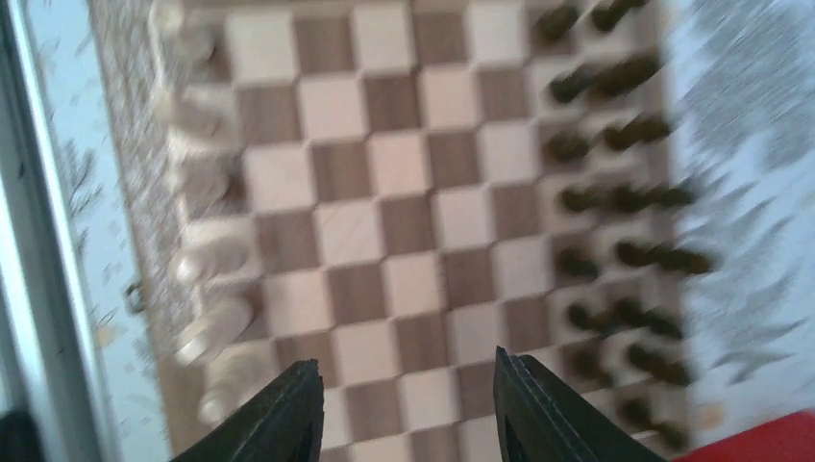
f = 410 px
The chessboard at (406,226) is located 119 mm from the end effector's fingertips.
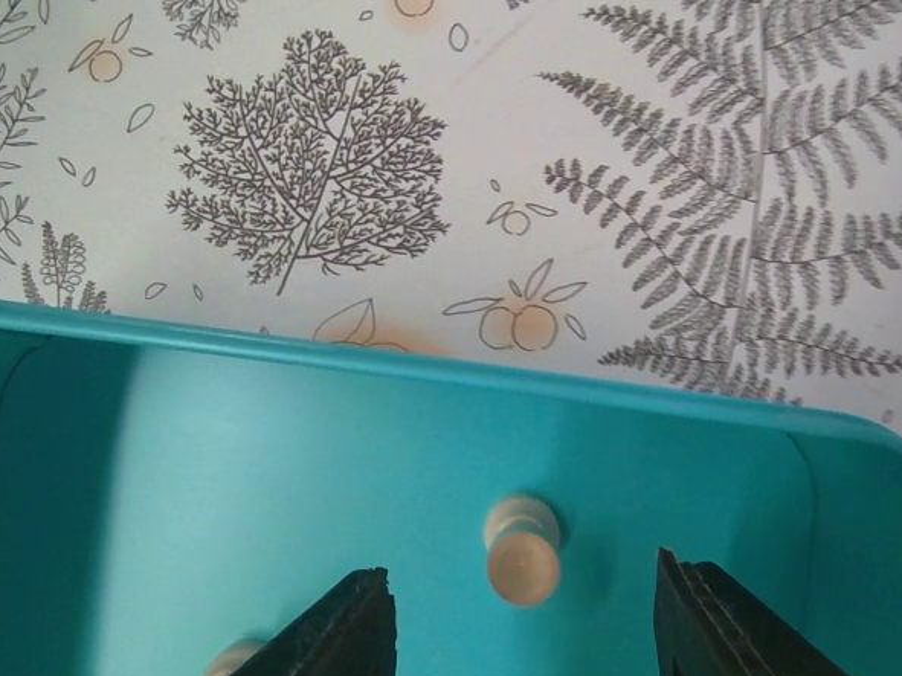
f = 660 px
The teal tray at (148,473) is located 99 mm from the end effector's fingertips.
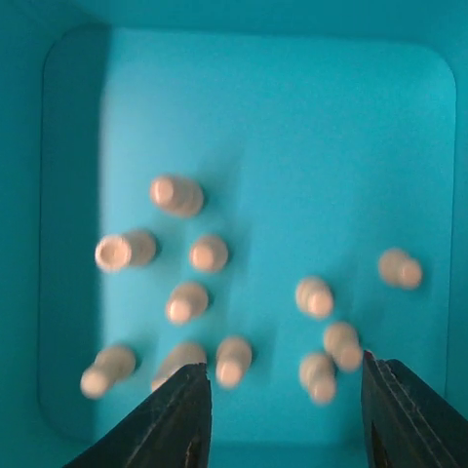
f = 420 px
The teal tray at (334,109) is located 131 mm from the end effector's fingertips.
